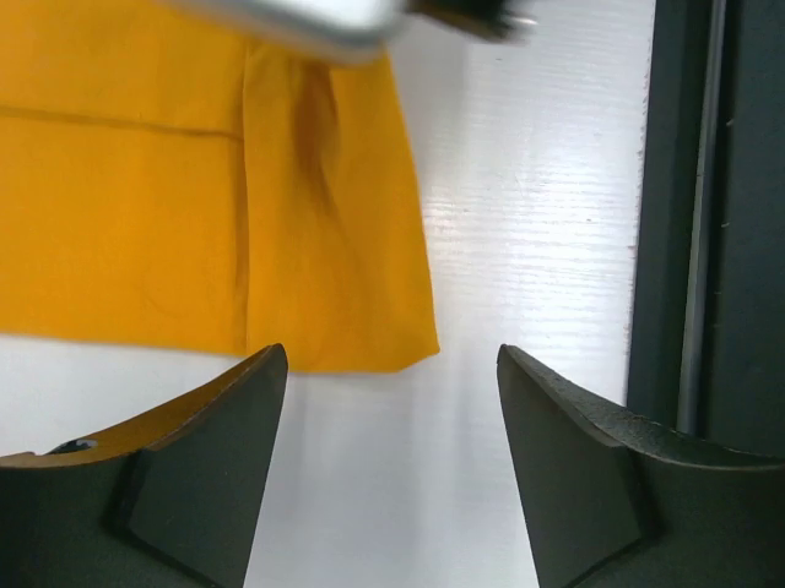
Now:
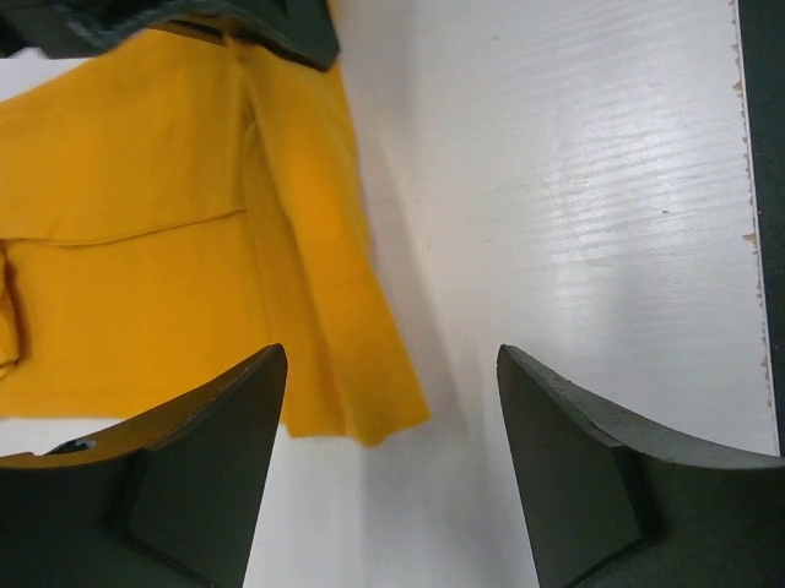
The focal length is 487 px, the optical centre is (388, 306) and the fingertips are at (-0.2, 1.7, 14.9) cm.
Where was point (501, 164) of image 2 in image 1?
[487, 155]
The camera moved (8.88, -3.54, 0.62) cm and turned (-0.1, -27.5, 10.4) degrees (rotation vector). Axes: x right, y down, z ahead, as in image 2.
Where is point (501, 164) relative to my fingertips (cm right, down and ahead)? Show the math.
Match in image 1: (487, 155)
Lens distortion: small
Without the rotation = (487, 155) rotated by (0.1, 27.5, -10.4) degrees = (739, 74)
Parallax in x = 739 - 501 = 238 px
Pixels from centre = 739 - 388 = 351 px
Depth = (focal length · move right - pixels from centre · move ahead) / parallax = (487 · 8.88 - 351 · 0.62) / 238 = (4324.56 - 217.62) / 238 = 4106.94 / 238 = 17.3 cm
Right of the camera = (x - centre x) · depth / focal length = (501 - 388) · 17.3 / 487 = 4.0 cm
Down from the camera = (y - centre y) · depth / focal length = (164 - 306) · 17.3 / 487 = -5.0 cm
From the fingertips = (right, down, depth) - fingertips = (4.0, -5.0, 17.3) - (-0.2, 1.7, 14.9) = (4.2, -6.7, 2.4) cm
Would the fingertips close on that exact spot? no
